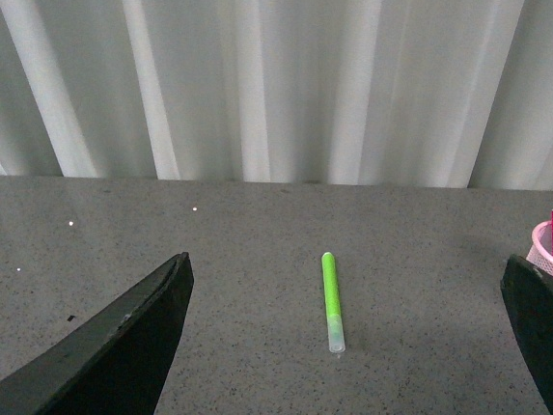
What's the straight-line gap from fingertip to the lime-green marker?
approx 0.350 metres
